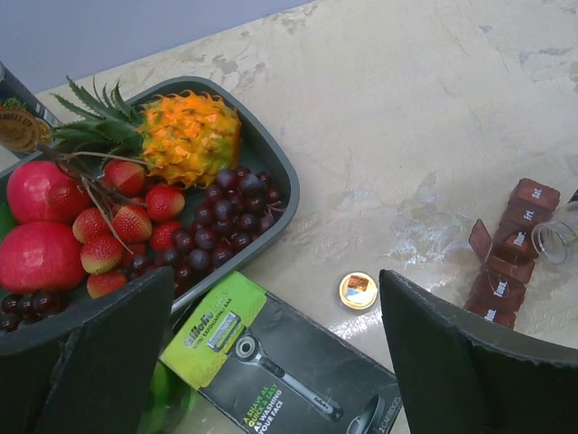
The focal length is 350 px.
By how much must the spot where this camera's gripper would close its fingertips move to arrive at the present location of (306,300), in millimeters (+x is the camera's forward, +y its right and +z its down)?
(206, 20, 57)

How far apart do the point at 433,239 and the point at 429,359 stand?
0.296 m

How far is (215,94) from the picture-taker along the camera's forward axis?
41.0 centimetres

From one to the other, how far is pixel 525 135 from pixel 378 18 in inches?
10.91

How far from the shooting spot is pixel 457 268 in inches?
13.92

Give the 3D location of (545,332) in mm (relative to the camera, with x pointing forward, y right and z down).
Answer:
(321, 231, 104)

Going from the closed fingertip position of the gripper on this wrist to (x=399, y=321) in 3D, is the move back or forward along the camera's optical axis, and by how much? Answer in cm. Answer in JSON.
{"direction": "back", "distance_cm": 2.7}

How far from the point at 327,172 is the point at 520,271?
222 mm

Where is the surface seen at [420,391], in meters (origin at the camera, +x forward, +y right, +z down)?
(0.101, 0.036, 0.050)

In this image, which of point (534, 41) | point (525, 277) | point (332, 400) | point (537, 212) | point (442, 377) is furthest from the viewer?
point (534, 41)

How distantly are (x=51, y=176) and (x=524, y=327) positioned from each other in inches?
19.27

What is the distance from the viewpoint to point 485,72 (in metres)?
0.463

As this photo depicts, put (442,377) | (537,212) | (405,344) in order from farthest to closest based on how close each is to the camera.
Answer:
(537,212)
(405,344)
(442,377)

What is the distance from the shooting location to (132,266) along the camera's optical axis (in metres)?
0.348

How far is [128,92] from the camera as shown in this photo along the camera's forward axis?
0.512 metres

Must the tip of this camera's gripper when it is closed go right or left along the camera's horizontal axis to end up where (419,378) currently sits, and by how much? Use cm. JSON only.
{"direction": "right", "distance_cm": 4.5}

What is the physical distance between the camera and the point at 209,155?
351 mm

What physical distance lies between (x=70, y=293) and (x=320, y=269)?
0.255 m

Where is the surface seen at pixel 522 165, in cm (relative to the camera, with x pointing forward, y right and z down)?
(39.7, 26.0, -6.2)

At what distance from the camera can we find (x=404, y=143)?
0.426m

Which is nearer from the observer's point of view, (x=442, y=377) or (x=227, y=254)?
(x=442, y=377)

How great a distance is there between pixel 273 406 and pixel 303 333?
60mm

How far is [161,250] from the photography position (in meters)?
0.336

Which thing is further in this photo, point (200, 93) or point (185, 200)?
point (200, 93)

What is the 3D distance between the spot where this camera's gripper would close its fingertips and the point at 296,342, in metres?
0.159

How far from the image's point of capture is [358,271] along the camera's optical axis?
362mm

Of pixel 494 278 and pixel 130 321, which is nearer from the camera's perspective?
pixel 130 321
